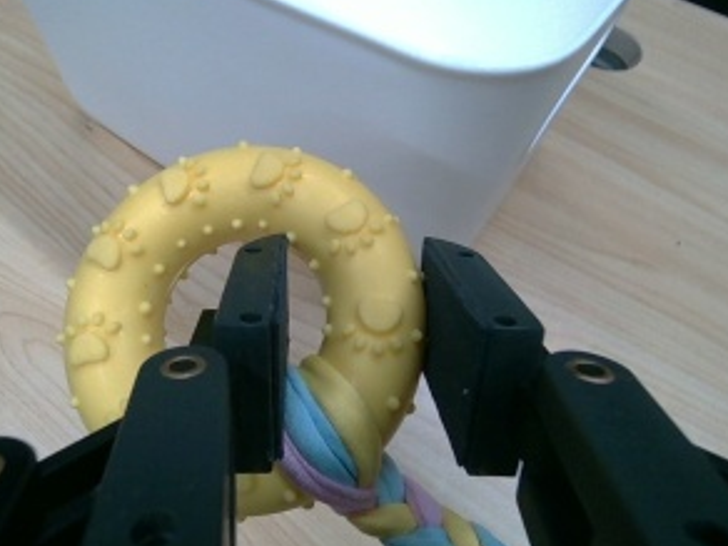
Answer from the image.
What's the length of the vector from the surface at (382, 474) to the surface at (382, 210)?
4.6 cm
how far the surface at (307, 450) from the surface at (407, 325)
2.7 cm
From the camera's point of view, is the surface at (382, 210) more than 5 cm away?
yes
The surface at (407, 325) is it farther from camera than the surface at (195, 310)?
no
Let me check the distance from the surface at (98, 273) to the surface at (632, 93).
35.9 cm
